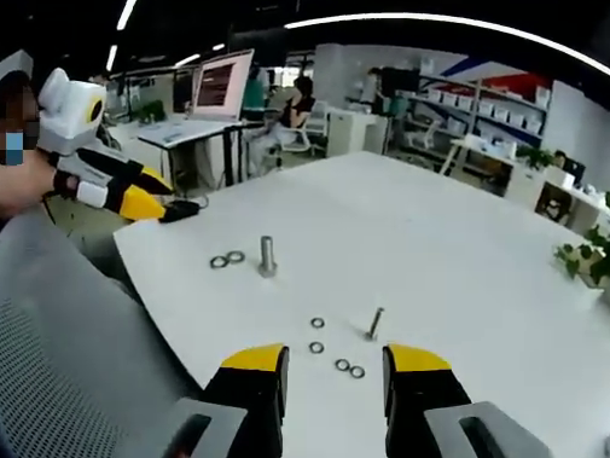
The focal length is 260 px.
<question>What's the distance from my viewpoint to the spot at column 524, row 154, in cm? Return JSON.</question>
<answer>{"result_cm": 212.8}</answer>
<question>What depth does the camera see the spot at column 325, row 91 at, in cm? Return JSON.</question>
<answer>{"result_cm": 566.1}</answer>
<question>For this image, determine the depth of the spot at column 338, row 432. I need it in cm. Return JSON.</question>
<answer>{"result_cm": 20.0}</answer>
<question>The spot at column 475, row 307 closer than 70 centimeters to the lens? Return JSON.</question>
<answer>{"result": true}</answer>
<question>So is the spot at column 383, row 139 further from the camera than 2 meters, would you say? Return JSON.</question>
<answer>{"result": true}</answer>
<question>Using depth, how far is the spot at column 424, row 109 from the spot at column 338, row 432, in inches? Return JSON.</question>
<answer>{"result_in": 217.0}</answer>
